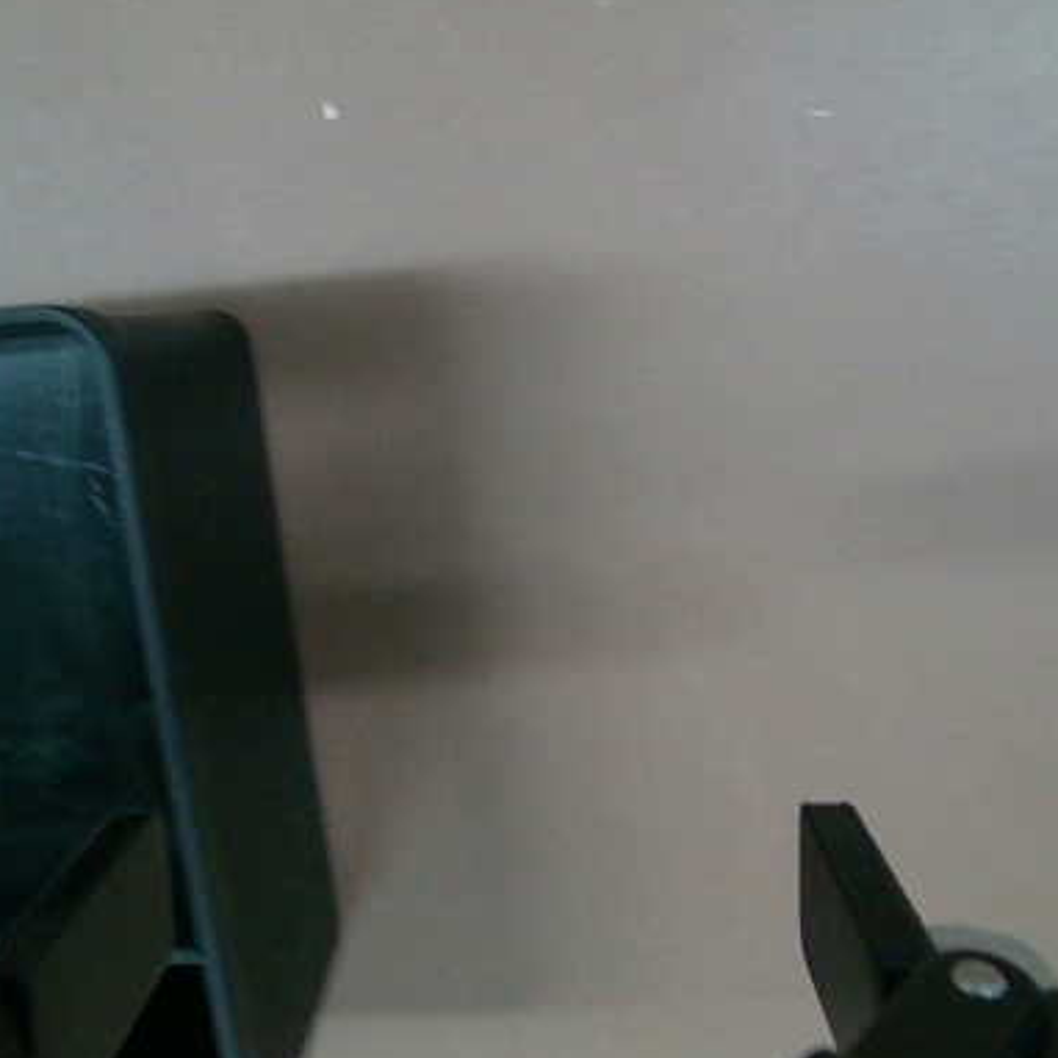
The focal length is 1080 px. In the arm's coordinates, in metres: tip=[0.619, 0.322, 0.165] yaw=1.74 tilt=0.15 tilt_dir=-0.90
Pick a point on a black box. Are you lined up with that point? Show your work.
Black box: at (228, 679)
Where the gripper would land: (585, 531)
Gap right in the picture ≈ -0.080 m
Gap up in the picture ≈ -0.019 m
Picture right, in the arm's axes = (cos(yaw), sin(yaw)) = (cos(1.74), sin(1.74)) = (-0.168, 0.986)
Picture up, in the arm's axes = (-sin(yaw), cos(yaw)) = (-0.986, -0.168)
Move = gap right × picture right + gap up × picture up = -0.080 × (-0.168, 0.986) + (-0.019) × (-0.986, -0.168) = (0.032, -0.076) m
Target = tip + move = (0.619, 0.322) + (0.032, -0.076) = (0.651, 0.246) m
Length of the move = √(0.032² + (-0.076)²) = 0.082 m
Lined up (within 0.02 m)? 0.082 ≥ 0.02, so no
